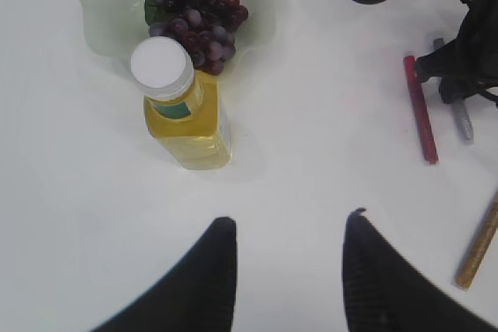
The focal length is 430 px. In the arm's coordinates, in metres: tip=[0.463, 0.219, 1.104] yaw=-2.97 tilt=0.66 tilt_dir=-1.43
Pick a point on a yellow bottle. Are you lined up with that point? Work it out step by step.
Yellow bottle: at (180, 108)
Going straight down, the gripper lands at: (275, 259)
Error right in the picture ≈ -0.074 m
Error up in the picture ≈ 0.104 m
Picture right, in the arm's axes = (cos(yaw), sin(yaw)) = (cos(-2.97), sin(-2.97)) = (-0.985, -0.171)
Picture up, in the arm's axes = (-sin(yaw), cos(yaw)) = (0.171, -0.985)
Move = error right × picture right + error up × picture up = -0.074 × (-0.985, -0.171) + 0.104 × (0.171, -0.985) = (0.091, -0.090) m
Target = tip + move = (0.463, 0.219) + (0.091, -0.090) = (0.554, 0.129) m
Length of the move = √(0.091² + (-0.090)²) = 0.128 m
Lined up (within 0.02 m)? 0.128 ≥ 0.02, so no
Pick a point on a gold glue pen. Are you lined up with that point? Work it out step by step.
Gold glue pen: at (486, 232)
Going straight down, the gripper lands at: (275, 259)
Error right in the picture ≈ 0.214 m
Error up in the picture ≈ 0.030 m
Picture right, in the arm's axes = (cos(yaw), sin(yaw)) = (cos(-2.97), sin(-2.97)) = (-0.985, -0.171)
Picture up, in the arm's axes = (-sin(yaw), cos(yaw)) = (0.171, -0.985)
Move = error right × picture right + error up × picture up = 0.214 × (-0.985, -0.171) + 0.030 × (0.171, -0.985) = (-0.206, -0.066) m
Target = tip + move = (0.463, 0.219) + (-0.206, -0.066) = (0.257, 0.153) m
Length of the move = √((-0.206)² + (-0.066)²) = 0.216 m
Lined up (within 0.02 m)? 0.216 ≥ 0.02, so no
